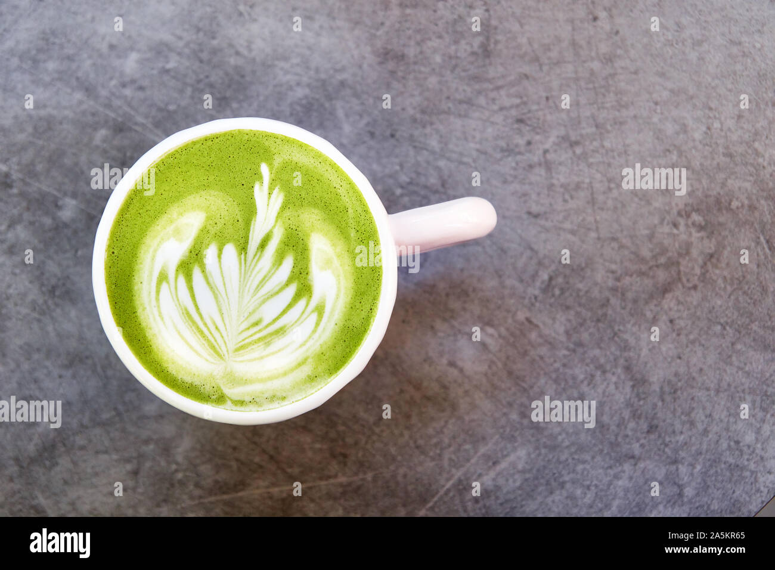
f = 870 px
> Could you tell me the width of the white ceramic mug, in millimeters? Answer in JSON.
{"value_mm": 90}
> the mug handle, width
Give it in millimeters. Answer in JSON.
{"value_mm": 14}
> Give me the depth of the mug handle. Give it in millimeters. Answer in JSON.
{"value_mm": 278}
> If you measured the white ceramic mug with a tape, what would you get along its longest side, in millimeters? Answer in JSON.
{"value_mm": 129}
